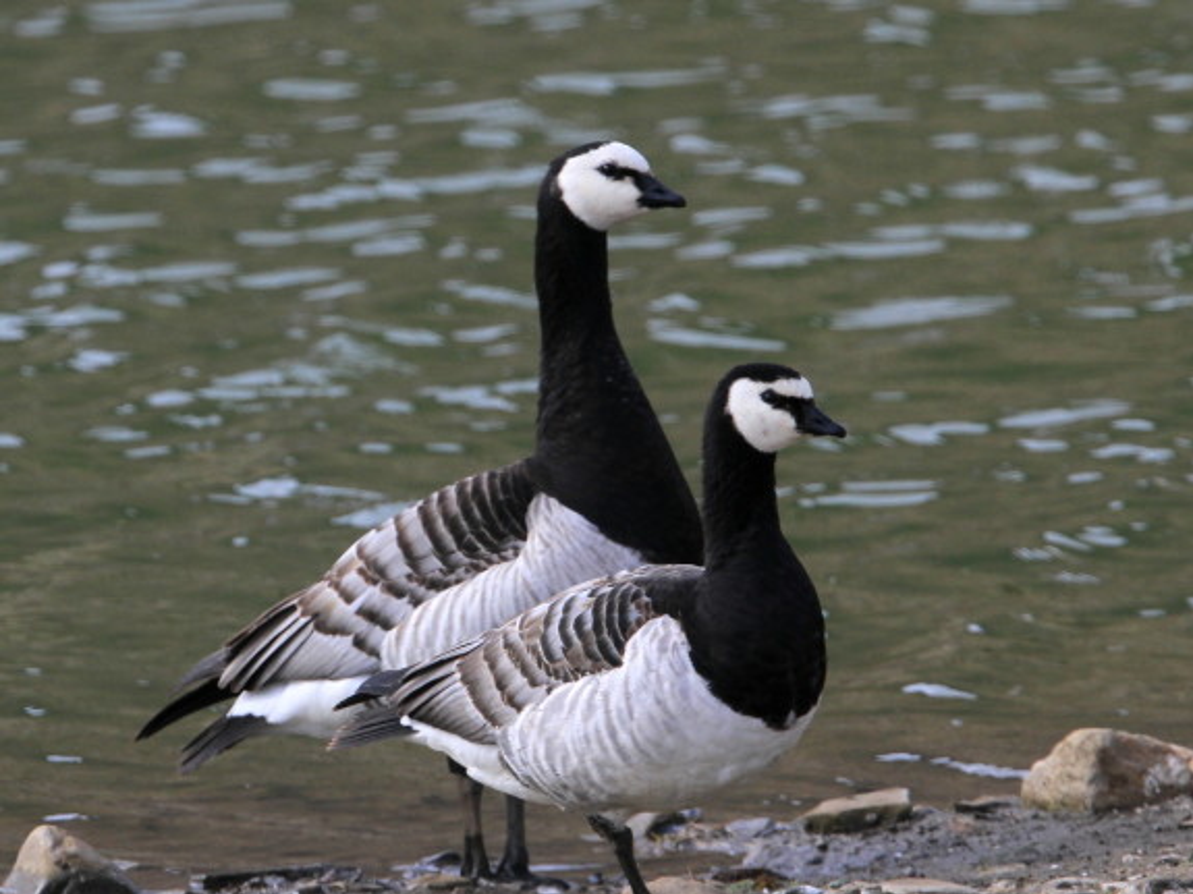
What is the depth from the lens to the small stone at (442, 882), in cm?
2073.4
